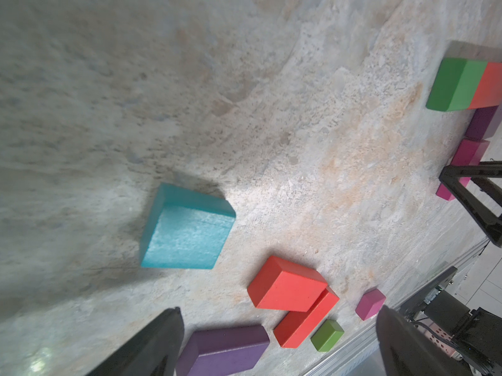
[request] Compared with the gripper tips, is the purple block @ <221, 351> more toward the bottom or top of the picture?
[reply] bottom
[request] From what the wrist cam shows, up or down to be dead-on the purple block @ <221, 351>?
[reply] down
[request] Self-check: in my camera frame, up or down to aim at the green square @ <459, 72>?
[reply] up
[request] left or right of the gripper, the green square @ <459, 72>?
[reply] right
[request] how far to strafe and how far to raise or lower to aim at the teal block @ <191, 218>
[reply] 34 millimetres to the left, 44 millimetres up
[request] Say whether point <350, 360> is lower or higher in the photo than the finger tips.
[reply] lower
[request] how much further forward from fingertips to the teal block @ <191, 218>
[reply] 7 millimetres
